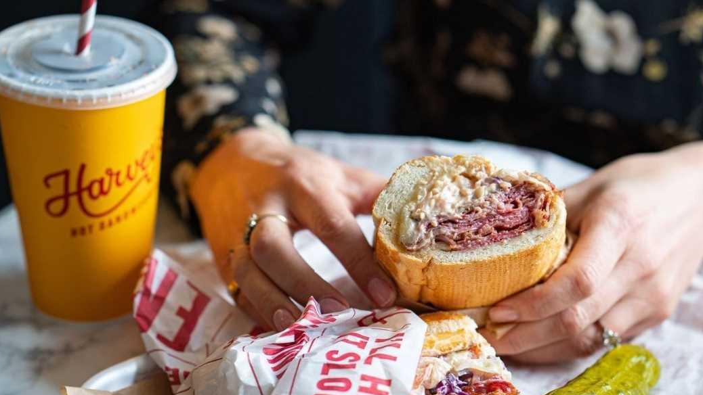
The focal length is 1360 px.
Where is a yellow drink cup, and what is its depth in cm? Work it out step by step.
Location: (82, 156)
Edge pixels: (74, 17), (91, 320)
Apparent size = √((91 − 74)² + (320 − 17)²) = 303 px
Actual size ≈ 14.6 cm
Depth = focal length × actual size / apparent size = 1360 × 14.6 / 303 = 65.5 cm
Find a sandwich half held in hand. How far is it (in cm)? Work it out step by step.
Location: (466, 231)
Edge pixels: (376, 231), (563, 231)
Apparent size = 563 − 376 = 187 px
Actual size ≈ 8.4 cm
Depth = focal length × actual size / apparent size = 1360 × 8.4 / 187 = 61.1 cm
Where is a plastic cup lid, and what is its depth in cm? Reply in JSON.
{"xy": [81, 76], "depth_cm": 63.6}
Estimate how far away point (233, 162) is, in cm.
73.7
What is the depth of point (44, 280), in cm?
68.6
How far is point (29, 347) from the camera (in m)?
0.676
